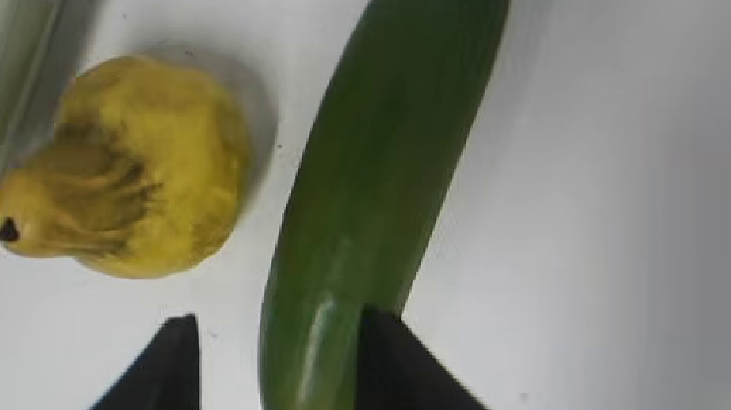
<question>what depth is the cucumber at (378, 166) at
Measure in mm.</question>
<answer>210 millimetres.</answer>
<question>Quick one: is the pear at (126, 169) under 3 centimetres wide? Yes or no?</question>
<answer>No.</answer>
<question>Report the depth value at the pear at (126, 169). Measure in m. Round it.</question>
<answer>0.20 metres.</answer>
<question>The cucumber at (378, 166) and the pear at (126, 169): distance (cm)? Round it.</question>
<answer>7 centimetres.</answer>
